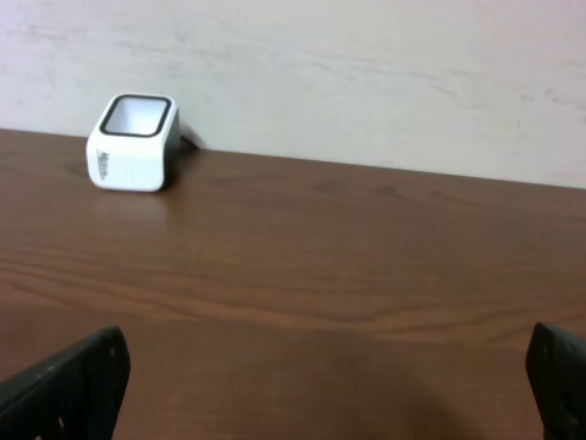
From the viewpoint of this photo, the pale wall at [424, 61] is 52.0 centimeters away.
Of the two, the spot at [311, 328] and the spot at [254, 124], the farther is the spot at [254, 124].
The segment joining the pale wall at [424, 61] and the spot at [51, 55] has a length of 51.2 centimeters.
